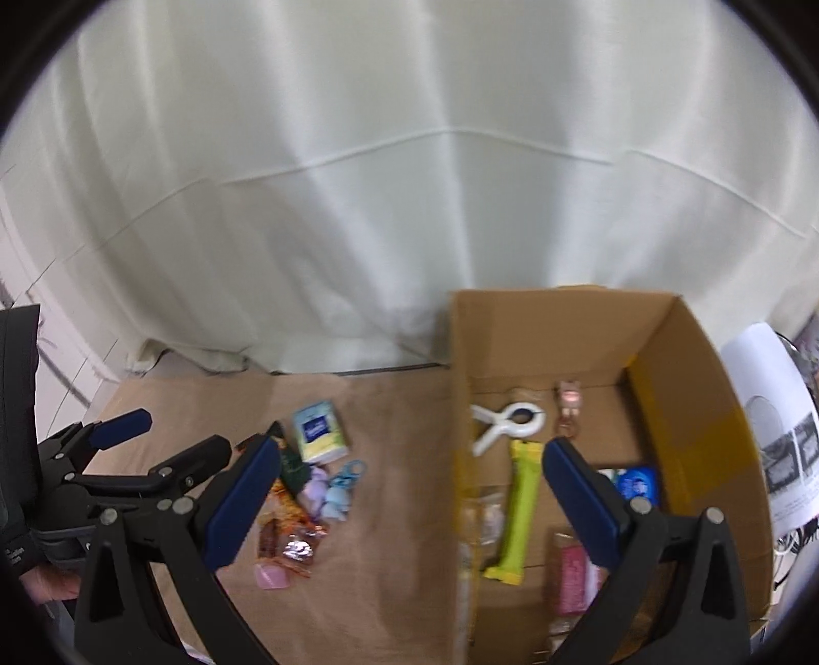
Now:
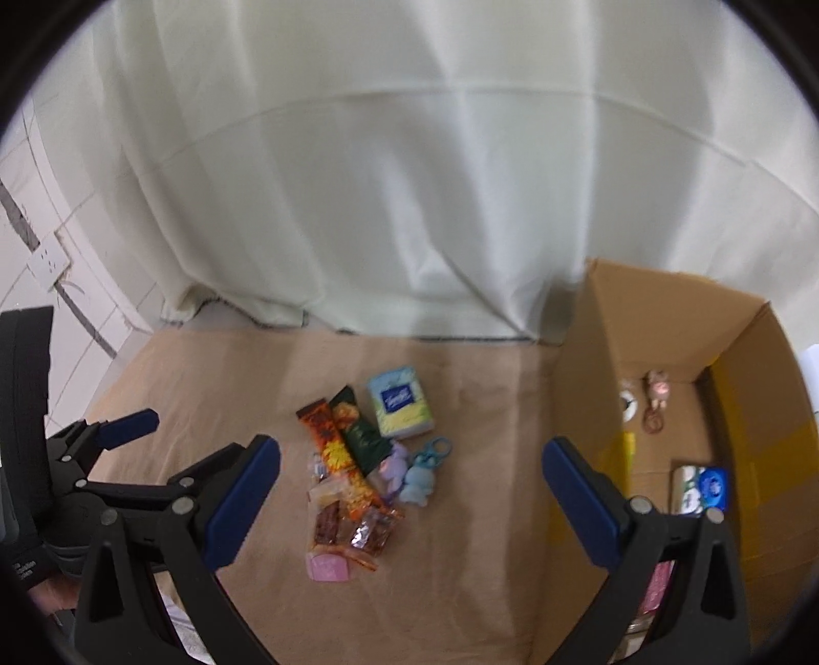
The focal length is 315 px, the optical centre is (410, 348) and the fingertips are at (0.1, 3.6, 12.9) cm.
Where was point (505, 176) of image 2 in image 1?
[374, 227]
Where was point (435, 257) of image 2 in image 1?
[338, 301]
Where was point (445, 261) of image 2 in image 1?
[347, 304]
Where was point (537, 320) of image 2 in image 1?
[440, 347]
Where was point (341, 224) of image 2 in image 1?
[256, 282]
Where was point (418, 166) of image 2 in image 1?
[300, 230]
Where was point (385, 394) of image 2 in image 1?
[306, 426]
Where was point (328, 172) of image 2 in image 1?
[235, 241]
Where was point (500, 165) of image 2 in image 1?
[368, 219]
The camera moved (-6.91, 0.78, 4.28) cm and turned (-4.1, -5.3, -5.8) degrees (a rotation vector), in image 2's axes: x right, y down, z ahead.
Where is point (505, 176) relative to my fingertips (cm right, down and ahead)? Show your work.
Same point in image 1: (374, 227)
Lens distortion: too large to triangulate
Depth ≈ 20.9 cm
Right of the camera ≈ 7.3 cm
Down from the camera ≈ -13.3 cm
Offset = (right, down, depth) − fingertips = (7.3, -13.3, 20.9) − (0.1, 3.6, 12.9) = (7.2, -16.9, 8.0) cm
Between the fingers? no
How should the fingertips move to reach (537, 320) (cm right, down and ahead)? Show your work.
Same point in image 1: (440, 347)
Lens distortion: too large to triangulate
Depth ≈ 33.3 cm
Right of the camera ≈ 14.2 cm
Down from the camera ≈ -3.1 cm
Offset = (right, down, depth) − fingertips = (14.2, -3.1, 33.3) − (0.1, 3.6, 12.9) = (14.1, -6.7, 20.4) cm
Between the fingers? no
